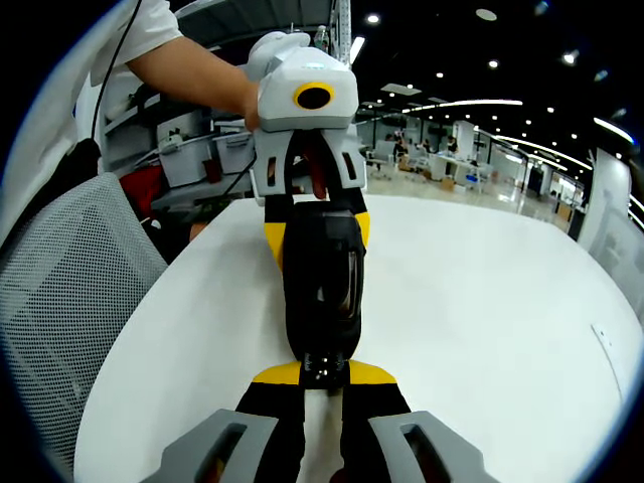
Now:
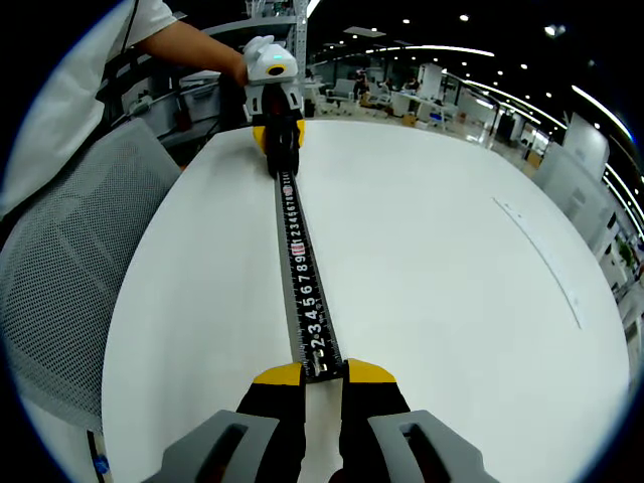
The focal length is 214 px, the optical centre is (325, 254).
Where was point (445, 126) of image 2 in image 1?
[481, 188]
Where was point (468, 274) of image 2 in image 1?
out of view
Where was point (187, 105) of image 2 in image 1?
[219, 153]
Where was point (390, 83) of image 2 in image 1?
[427, 144]
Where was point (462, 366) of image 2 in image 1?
out of view
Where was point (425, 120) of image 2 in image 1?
[462, 183]
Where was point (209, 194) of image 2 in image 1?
[176, 360]
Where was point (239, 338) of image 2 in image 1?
out of view
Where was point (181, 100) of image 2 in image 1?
[213, 146]
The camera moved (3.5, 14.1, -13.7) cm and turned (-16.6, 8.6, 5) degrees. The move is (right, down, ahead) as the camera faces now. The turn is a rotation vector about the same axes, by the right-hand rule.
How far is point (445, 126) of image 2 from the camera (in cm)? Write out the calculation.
Same point in image 1: (481, 188)
Lens distortion: too large to triangulate
Depth ≈ 362.5 cm
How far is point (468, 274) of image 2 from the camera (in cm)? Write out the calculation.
Same point in image 1: out of view, so can't triangulate
Depth ≈ 17.4 cm
